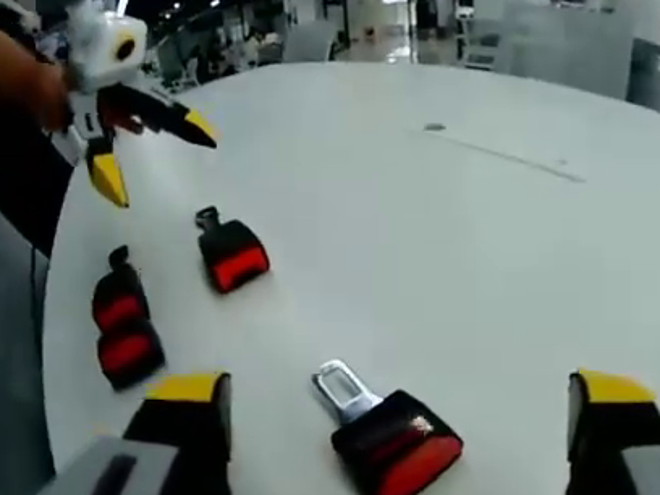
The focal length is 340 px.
Input: Give the depth of pixel (440, 59) relative to the camera.
Output: about 484.8 cm
Input: how far away is pixel (526, 298) from the camera in this shot
Output: about 21.6 cm
Input: Distance from pixel (387, 214) to pixel (325, 258)?
Output: about 8.2 cm
Input: Tell me the distance from the viewpoint to pixel (387, 214).
Output: about 33.0 cm
Input: Work out how far pixel (526, 298) is from pixel (220, 290).
Output: about 23.8 cm
Input: what is distance of pixel (448, 283) to the camera
Output: about 24.4 cm
Input: Taking depth into account, what's the distance between pixel (448, 283) and pixel (440, 59)?
Output: about 583.7 cm
Input: Say whether pixel (652, 261) is located less than 47 cm from the camera that shot this.
Output: yes
